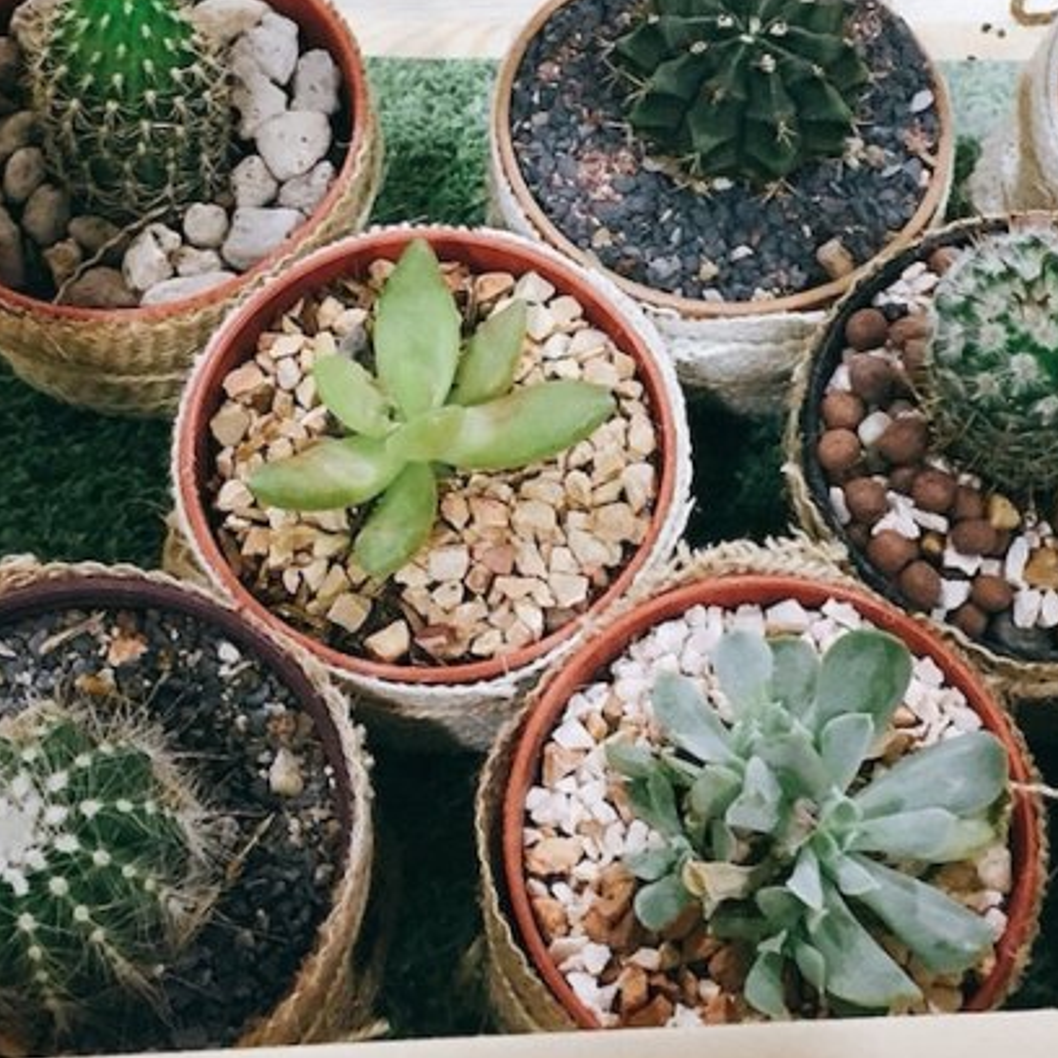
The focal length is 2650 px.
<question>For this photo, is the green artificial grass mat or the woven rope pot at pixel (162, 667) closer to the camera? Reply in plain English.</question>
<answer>Looks like the woven rope pot.</answer>
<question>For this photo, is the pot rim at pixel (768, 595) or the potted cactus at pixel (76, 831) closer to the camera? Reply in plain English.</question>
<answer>Looks like the potted cactus.</answer>
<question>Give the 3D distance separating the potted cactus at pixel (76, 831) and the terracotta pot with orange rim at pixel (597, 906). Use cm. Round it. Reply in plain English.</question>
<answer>roughly 7 cm</answer>
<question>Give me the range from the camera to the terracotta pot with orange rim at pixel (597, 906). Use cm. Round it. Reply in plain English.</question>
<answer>It's roughly 34 cm from the lens.</answer>
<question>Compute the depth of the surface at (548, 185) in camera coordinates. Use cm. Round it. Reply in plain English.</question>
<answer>39 cm from the camera.</answer>
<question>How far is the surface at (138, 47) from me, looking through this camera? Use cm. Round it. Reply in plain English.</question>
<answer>About 36 cm from the camera.</answer>
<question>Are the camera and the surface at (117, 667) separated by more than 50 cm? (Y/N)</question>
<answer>N</answer>
